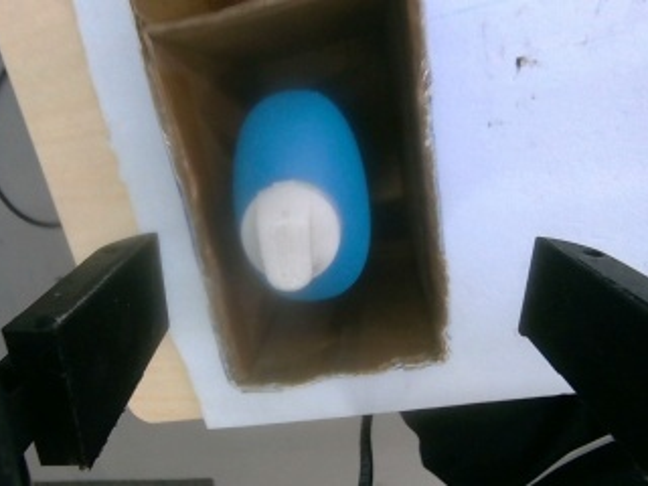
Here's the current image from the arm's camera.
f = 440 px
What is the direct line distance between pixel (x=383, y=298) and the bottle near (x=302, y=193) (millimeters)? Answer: 129 millimeters
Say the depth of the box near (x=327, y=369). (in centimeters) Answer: 19.5 centimeters
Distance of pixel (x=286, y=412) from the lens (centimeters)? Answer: 39.1 centimeters
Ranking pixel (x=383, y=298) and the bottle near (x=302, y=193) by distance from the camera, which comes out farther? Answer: pixel (x=383, y=298)
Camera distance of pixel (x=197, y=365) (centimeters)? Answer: 38.8 centimeters
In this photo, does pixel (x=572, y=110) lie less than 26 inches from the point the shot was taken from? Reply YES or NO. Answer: YES
